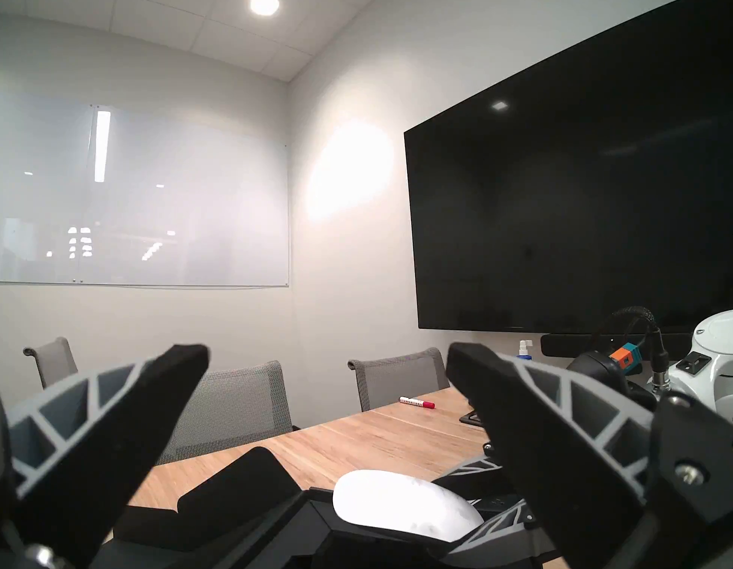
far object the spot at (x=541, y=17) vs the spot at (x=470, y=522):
The spot at (x=541, y=17)
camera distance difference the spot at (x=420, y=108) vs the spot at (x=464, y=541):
1.62 m
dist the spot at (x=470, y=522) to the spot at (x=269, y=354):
2.65 m
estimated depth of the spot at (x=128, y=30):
2.08 m
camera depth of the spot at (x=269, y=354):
2.74 m
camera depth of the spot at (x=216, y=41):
2.36 m
